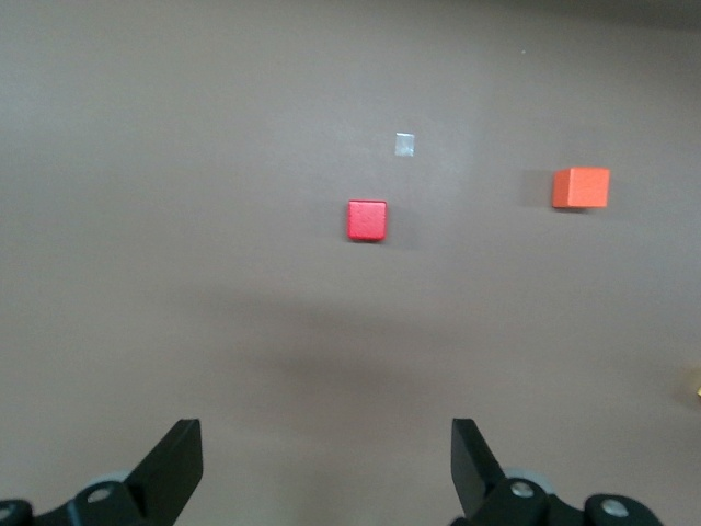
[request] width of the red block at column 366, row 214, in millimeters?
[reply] Something like 49 millimeters.
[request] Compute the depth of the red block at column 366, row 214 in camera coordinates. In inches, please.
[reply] Around 21.4 inches.
